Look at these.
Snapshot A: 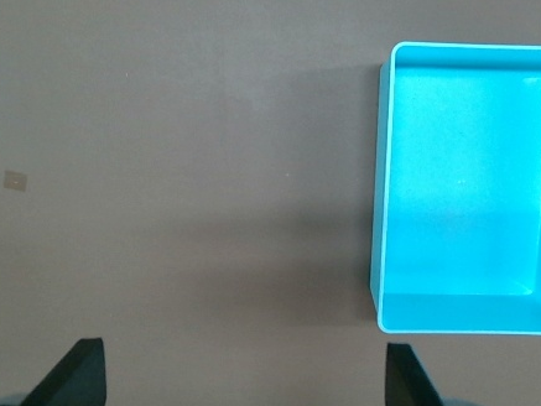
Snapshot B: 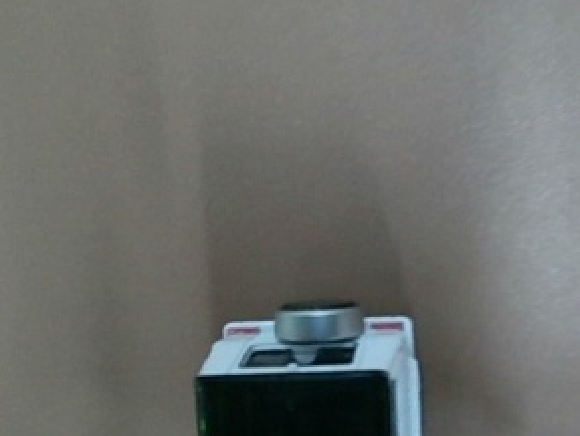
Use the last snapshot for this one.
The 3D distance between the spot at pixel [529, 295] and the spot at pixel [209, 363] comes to 0.092 metres.
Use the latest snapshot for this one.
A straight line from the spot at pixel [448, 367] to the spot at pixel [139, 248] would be 0.091 metres long.
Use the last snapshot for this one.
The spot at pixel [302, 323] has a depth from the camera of 0.164 metres.
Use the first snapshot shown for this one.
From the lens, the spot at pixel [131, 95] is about 0.600 metres away.
